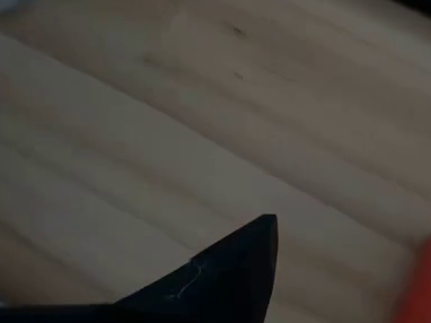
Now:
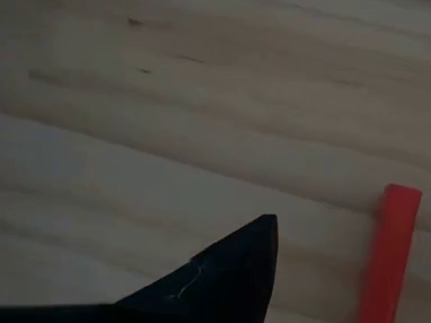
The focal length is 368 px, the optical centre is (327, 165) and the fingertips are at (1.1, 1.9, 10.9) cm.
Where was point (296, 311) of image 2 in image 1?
[327, 319]
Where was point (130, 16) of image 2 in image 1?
[235, 25]
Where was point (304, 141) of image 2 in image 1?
[362, 170]
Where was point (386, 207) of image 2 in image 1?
[426, 244]
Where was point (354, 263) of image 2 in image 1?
[391, 287]
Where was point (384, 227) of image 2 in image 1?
[424, 264]
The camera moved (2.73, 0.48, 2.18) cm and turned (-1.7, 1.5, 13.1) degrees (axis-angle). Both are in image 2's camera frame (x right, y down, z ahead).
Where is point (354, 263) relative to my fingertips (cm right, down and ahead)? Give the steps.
Same point in image 1: (391, 287)
Lens distortion: small
Without the rotation = (391, 287) rotated by (1.7, -1.5, -13.1) degrees = (405, 258)
Parallax in x = 405 - 354 = 51 px
Pixels from centre = 405 - 327 = 78 px
Depth = (focal length * move right - pixels from centre * move ahead) / parallax = (368 * 2.73 - 78 * 2.18) / 51 = (1004.64 - 170.04) / 51 = 834.6 / 51 = 16.4 cm
Right of the camera = (x - centre x) * depth / focal length = (354 - 327) * 16.4 / 368 = 1.2 cm
Down from the camera = (y - centre y) * depth / focal length = (263 - 165) * 16.4 / 368 = 4.4 cm
From the fingertips = (right, down, depth) - fingertips = (1.2, 4.4, 16.4) - (1.1, 1.9, 10.9) = (0.1, 2.5, 5.5) cm
Would the fingertips close on that exact spot? no
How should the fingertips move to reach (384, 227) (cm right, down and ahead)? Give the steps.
Same point in image 1: (424, 264)
Lens distortion: small
Without the rotation = (424, 264) rotated by (1.7, -1.5, -13.1) degrees = (432, 229)
Parallax in x = 432 - 384 = 48 px
Pixels from centre = 432 - 327 = 105 px
Depth = (focal length * move right - pixels from centre * move ahead) / parallax = (368 * 2.73 - 105 * 2.18) / 48 = (1004.64 - 228.9) / 48 = 775.74 / 48 = 16.2 cm
Right of the camera = (x - centre x) * depth / focal length = (384 - 327) * 16.2 / 368 = 2.5 cm
Down from the camera = (y - centre y) * depth / focal length = (227 - 165) * 16.2 / 368 = 2.7 cm
From the fingertips = (right, down, depth) - fingertips = (2.5, 2.7, 16.2) - (1.1, 1.9, 10.9) = (1.4, 0.8, 5.3) cm
Would the fingertips close on that exact spot? no
